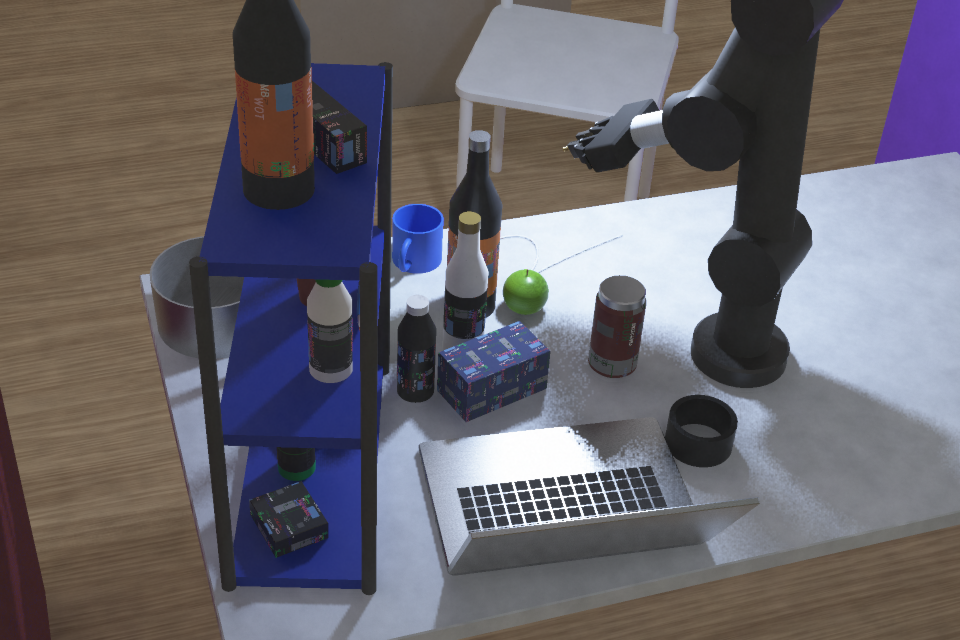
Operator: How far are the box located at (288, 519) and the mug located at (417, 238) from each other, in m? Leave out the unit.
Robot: 0.58
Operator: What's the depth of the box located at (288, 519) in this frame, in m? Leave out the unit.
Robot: 1.80
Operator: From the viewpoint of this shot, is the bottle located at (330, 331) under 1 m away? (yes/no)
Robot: no
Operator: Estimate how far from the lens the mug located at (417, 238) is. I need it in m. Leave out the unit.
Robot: 2.22
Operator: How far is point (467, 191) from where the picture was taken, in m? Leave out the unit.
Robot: 2.05
